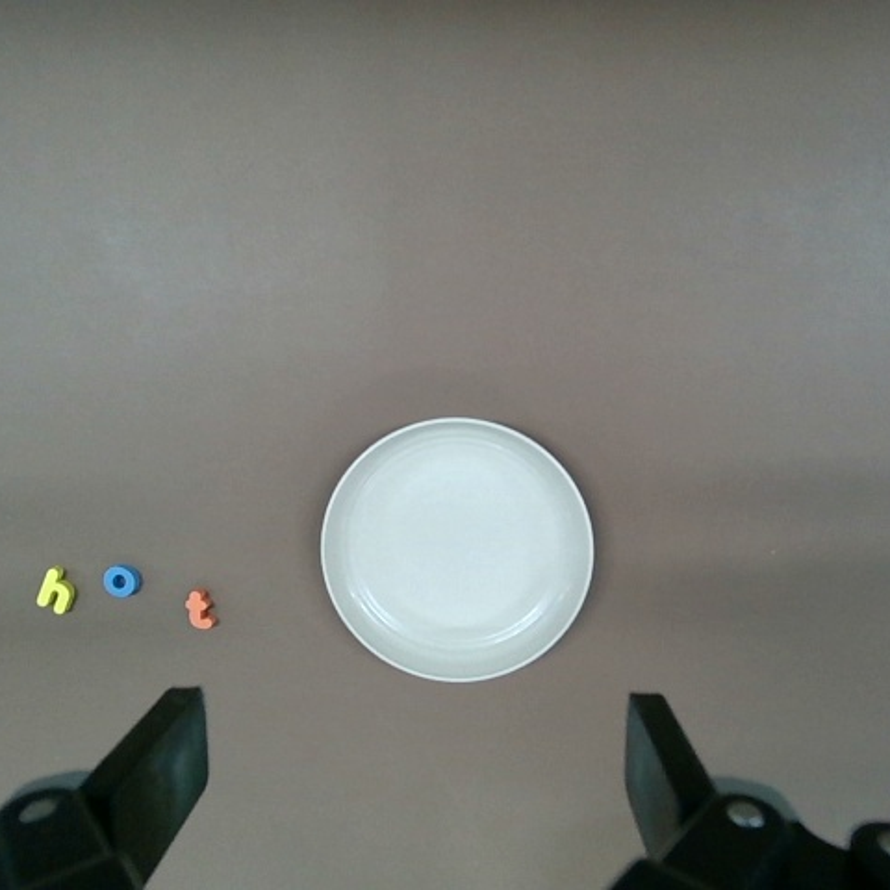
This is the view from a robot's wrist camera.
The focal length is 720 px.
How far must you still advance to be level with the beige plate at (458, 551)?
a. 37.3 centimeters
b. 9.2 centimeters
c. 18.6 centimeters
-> a. 37.3 centimeters
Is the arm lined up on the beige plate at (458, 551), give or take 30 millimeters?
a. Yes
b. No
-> b. No
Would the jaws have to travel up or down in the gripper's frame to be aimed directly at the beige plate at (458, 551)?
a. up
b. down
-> b. down
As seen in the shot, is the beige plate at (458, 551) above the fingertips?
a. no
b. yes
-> b. yes
